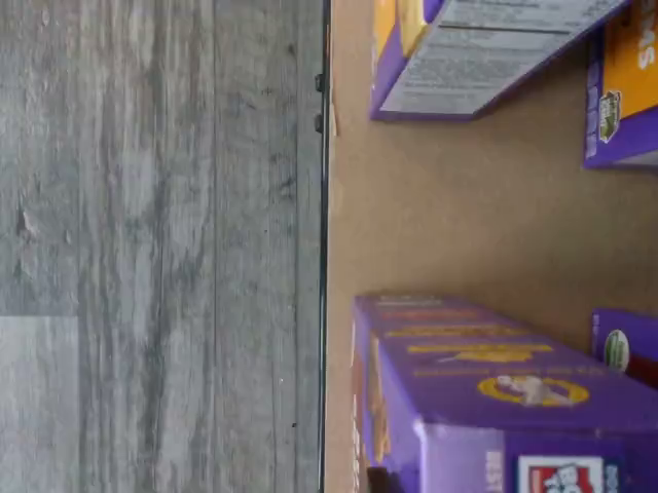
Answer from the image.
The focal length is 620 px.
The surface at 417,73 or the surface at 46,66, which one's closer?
The surface at 417,73

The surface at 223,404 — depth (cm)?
Around 36.3 centimetres

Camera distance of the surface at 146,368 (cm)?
Around 35.9 centimetres

